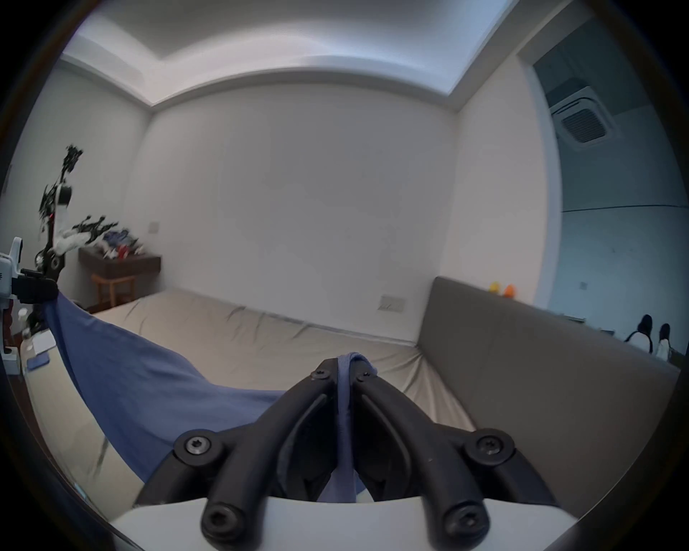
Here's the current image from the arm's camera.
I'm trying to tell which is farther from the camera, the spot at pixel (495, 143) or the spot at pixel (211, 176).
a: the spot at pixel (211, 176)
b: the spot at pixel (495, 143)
a
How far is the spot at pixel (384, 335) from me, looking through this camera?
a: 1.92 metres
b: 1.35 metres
b
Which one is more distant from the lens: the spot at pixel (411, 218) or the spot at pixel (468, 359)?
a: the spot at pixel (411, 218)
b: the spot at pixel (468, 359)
a
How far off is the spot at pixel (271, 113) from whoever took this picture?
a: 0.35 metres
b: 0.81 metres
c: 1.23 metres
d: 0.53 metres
c
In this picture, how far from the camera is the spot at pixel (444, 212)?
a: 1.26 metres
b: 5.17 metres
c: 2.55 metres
a
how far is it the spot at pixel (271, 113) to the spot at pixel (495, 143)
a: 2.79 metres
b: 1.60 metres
b
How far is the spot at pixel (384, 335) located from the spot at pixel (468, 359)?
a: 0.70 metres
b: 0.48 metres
a
